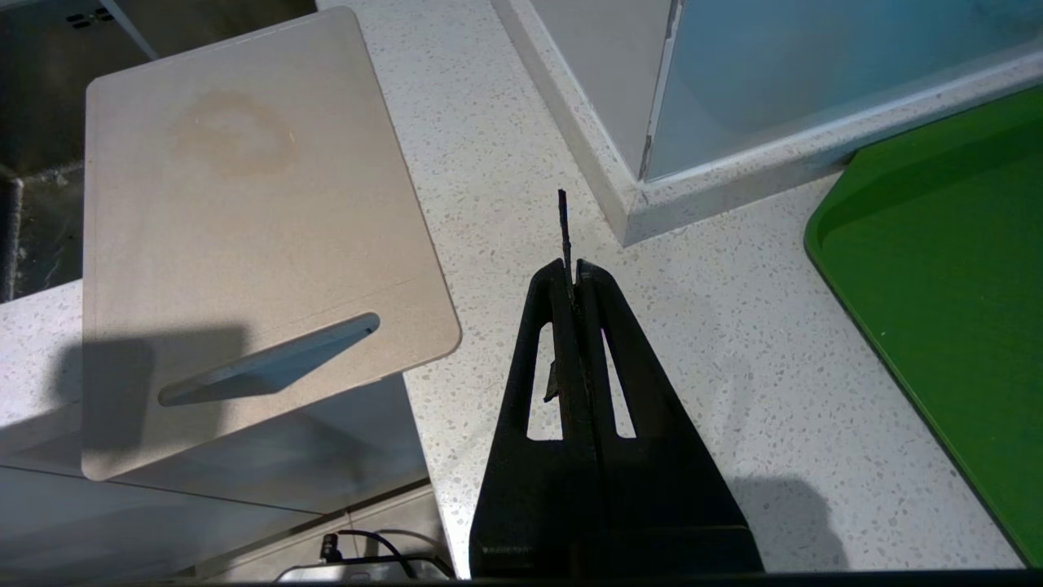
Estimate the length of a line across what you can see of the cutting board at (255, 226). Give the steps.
True span ≈ 24.7 cm
Endpoints: (83, 285), (408, 175)
Span in pixels = √((408 - 83)² + (285 - 175)²) = 343 px
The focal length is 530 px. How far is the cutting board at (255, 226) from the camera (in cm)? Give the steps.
Depth = focal length · true span / span in pixels = 530 · 24.7 / 343 = 38.2 cm
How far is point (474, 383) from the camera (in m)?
0.340
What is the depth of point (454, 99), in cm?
45.4
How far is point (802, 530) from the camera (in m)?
0.292
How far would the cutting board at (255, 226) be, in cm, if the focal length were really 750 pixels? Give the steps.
Depth = focal length · true span / span in pixels = 750 · 24.7 / 343 = 54.0 cm
